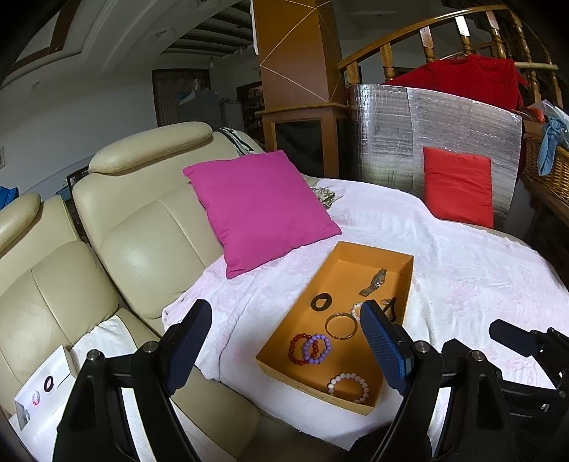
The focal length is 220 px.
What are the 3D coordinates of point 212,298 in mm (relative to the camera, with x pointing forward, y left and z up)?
(508, 175, -133)

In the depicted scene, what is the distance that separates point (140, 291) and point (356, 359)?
52.6 centimetres

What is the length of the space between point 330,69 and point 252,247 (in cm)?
96.0

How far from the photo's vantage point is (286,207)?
24.68 inches

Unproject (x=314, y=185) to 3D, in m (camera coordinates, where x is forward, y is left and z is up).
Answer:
(0.895, -0.131, 0.249)

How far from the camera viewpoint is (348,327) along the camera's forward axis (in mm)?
381

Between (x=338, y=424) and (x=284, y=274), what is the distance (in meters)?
0.374

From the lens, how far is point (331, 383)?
29.0cm

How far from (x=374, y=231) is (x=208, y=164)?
0.574m

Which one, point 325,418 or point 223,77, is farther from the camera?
point 223,77

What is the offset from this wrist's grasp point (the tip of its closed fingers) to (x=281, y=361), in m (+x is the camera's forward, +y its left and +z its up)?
(0.210, 0.004, -0.168)

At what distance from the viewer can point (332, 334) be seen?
37.4 cm

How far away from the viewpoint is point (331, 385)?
0.288m

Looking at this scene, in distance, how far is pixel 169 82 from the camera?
289.7 cm

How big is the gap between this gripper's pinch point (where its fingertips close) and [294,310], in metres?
0.274

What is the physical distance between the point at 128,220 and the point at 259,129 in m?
4.390

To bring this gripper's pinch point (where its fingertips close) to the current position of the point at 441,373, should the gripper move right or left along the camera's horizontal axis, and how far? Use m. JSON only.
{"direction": "right", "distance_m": 0.055}

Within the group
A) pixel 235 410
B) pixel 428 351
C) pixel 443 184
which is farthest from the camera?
pixel 443 184

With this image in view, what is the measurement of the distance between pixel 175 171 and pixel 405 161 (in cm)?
109.6

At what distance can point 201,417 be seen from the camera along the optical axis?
27.3cm

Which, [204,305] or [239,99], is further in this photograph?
[239,99]

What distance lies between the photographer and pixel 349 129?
41.38 inches

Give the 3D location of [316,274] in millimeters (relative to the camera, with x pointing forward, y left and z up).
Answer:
(447, -68, -63)

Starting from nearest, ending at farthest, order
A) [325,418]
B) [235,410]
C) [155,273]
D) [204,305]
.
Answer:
[204,305] < [325,418] < [235,410] < [155,273]

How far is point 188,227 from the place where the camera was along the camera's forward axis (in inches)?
22.42

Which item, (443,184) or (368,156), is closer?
(443,184)

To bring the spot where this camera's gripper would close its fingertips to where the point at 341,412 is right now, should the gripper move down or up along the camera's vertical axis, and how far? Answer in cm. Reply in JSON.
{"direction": "down", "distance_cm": 23.0}
